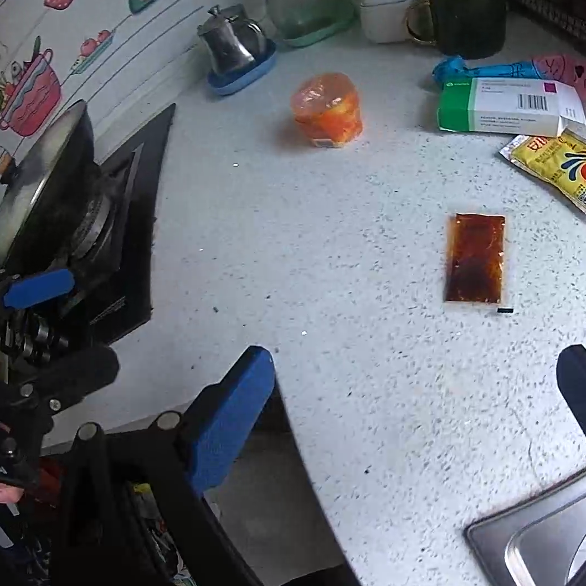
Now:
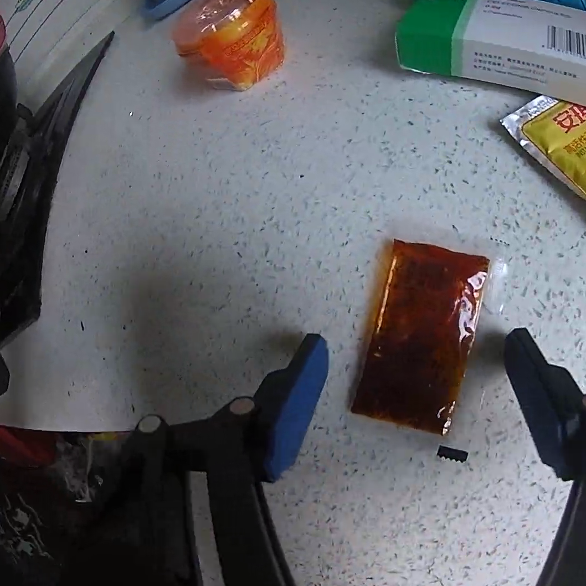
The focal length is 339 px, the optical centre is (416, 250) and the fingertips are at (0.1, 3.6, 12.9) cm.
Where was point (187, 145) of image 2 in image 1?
[304, 181]
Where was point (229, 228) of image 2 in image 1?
[354, 223]
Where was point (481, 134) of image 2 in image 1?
[490, 160]
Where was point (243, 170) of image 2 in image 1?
[356, 192]
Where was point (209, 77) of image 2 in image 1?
[315, 138]
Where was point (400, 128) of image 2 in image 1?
[447, 162]
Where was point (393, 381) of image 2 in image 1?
[466, 280]
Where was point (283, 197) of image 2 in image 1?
[387, 203]
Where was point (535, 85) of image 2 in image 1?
[515, 129]
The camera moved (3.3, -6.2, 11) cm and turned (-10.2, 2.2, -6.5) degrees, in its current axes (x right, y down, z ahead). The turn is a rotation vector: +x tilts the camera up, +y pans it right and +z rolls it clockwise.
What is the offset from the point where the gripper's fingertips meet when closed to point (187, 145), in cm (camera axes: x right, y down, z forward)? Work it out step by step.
In image 1: (304, 181)
Lens distortion: too large to triangulate
Estimated depth: about 15.7 cm
Right of the camera: about -13.3 cm
Down from the camera: about -6.1 cm
From the fingertips = (right, down, depth) - fingertips = (-13.3, -6.1, 15.7) - (0.1, 3.6, 12.9) = (-13.4, -9.7, 2.8) cm
Would closing now pinch that exact spot? no
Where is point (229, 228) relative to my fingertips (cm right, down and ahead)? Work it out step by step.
In image 1: (354, 223)
Lens distortion: too large to triangulate
Estimated depth: about 13.7 cm
Right of the camera: about -8.5 cm
Down from the camera: about -1.0 cm
From the fingertips = (right, down, depth) - fingertips = (-8.5, -1.0, 13.7) - (0.1, 3.6, 12.9) = (-8.6, -4.6, 0.8) cm
Would closing now pinch that exact spot? no
